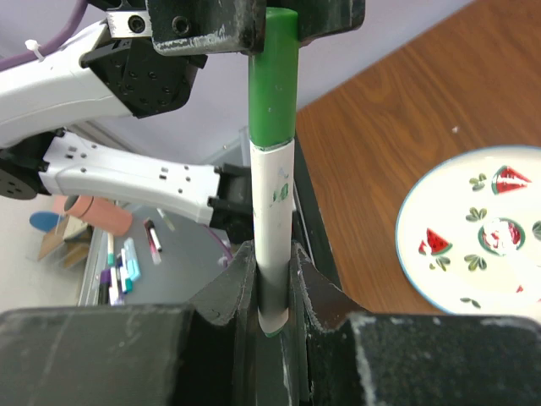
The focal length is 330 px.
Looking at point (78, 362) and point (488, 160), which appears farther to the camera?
point (488, 160)

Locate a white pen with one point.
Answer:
[271, 211]

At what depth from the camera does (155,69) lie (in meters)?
0.225

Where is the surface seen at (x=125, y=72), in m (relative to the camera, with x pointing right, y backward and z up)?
(-0.106, -0.230, 0.095)

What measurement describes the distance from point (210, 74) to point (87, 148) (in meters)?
0.307

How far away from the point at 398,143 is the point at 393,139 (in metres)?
0.012

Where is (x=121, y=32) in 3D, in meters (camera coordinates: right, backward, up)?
(-0.063, -0.132, 0.071)

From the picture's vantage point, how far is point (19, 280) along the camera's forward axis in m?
1.966

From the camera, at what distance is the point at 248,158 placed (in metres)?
0.664

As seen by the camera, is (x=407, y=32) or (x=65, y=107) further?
(x=407, y=32)

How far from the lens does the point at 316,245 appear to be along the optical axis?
486 millimetres

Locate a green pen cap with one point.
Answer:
(271,76)

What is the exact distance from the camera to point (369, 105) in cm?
55.6

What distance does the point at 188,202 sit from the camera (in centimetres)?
39.8

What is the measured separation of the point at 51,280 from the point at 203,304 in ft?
8.272

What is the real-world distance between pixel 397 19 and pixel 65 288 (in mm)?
2408

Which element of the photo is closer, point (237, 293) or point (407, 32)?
point (237, 293)

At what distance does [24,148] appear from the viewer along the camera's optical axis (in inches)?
13.83

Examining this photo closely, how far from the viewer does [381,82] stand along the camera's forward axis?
22.24 inches
